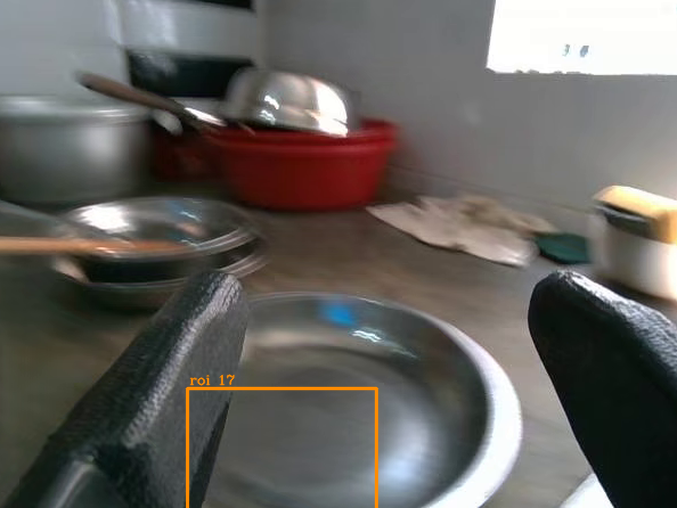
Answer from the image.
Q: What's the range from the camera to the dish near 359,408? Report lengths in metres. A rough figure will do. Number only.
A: 0.25
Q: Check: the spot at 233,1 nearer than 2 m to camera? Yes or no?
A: Yes.
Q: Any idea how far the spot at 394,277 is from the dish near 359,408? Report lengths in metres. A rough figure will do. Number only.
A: 0.19
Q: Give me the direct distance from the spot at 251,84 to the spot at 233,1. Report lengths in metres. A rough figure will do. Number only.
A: 0.46
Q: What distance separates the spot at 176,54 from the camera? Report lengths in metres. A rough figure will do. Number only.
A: 0.93
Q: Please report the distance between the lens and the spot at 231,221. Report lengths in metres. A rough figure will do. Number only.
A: 0.40
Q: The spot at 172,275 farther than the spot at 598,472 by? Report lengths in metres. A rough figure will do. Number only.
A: 0.25
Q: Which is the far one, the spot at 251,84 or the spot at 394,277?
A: spot at 251,84
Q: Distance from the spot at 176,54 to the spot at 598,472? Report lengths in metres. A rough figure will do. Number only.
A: 1.02
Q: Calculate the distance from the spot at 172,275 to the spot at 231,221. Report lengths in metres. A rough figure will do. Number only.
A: 0.09
